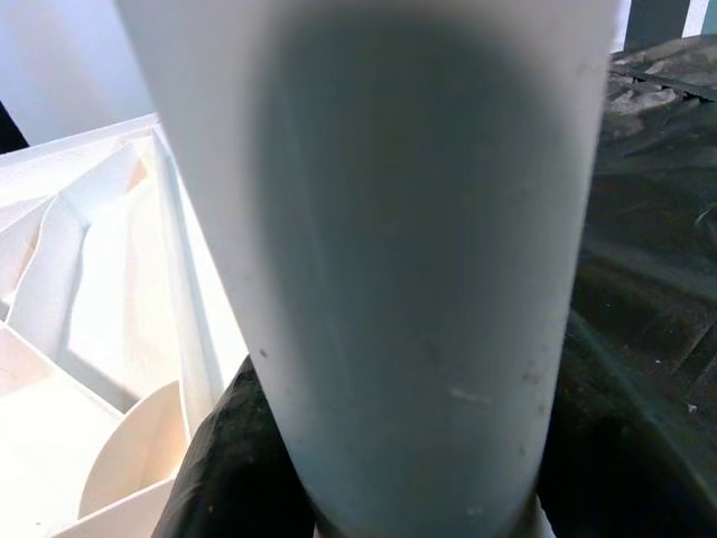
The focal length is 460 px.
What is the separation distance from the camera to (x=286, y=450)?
60mm

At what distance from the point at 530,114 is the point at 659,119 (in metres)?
0.469

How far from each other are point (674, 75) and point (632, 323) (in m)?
0.418

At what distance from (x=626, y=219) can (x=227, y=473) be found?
0.275 m

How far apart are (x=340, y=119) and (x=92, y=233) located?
10.46 inches

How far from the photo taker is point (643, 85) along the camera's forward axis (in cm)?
47.0

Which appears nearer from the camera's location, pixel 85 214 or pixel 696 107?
pixel 85 214

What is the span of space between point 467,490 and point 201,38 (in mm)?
58

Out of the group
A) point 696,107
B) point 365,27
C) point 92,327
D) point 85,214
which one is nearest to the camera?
point 365,27

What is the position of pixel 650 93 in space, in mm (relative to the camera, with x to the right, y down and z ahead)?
(296, -173, 460)

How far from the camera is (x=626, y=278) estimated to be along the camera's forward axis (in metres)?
0.215

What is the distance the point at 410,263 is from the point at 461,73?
19 mm

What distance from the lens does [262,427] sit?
0.199ft

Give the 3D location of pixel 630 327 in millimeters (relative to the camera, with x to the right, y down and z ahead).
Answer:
(112, 27, 187)

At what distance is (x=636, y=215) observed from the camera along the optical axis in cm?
26.7

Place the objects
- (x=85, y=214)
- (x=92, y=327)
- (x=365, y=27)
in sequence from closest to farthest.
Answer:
(x=365, y=27)
(x=92, y=327)
(x=85, y=214)

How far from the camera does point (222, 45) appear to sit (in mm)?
44

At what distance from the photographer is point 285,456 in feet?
0.197

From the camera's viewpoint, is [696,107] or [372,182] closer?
[372,182]

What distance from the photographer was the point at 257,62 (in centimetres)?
4.3

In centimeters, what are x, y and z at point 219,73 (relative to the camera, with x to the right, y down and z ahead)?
(-1.4, -1.9, 4.5)

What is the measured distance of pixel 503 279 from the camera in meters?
0.051
